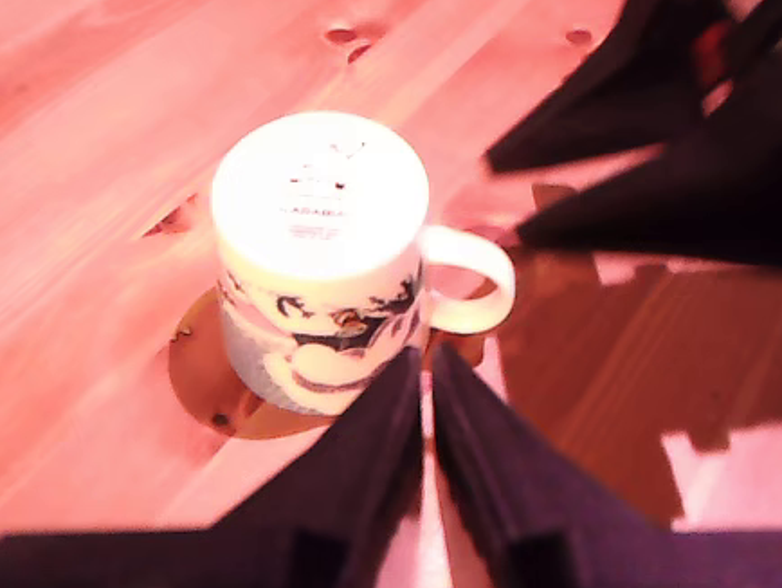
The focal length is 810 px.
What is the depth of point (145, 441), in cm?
29.4
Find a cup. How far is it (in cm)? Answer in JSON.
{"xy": [319, 199], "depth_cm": 26.2}
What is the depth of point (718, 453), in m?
0.30
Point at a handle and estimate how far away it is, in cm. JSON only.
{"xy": [447, 246], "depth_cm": 27.0}
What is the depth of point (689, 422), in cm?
30.5
